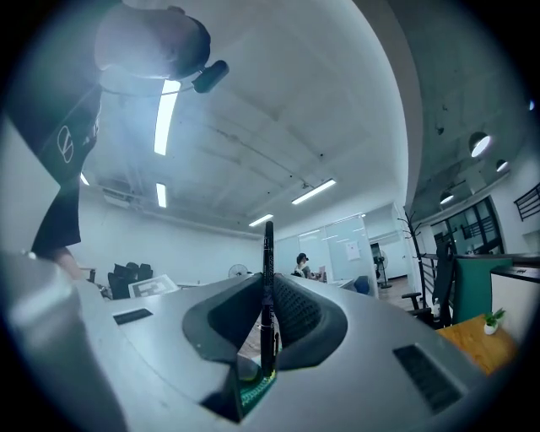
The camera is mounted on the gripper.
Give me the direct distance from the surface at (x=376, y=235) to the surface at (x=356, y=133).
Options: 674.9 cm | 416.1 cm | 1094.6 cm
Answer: 416.1 cm
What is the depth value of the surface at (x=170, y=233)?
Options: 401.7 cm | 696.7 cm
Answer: 401.7 cm
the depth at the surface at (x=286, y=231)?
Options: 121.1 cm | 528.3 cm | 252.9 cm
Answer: 528.3 cm
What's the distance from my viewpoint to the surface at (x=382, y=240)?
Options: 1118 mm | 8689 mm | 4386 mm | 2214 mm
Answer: 4386 mm
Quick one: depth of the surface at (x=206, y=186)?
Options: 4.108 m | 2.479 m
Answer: 4.108 m
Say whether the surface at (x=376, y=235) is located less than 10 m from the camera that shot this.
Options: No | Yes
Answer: Yes
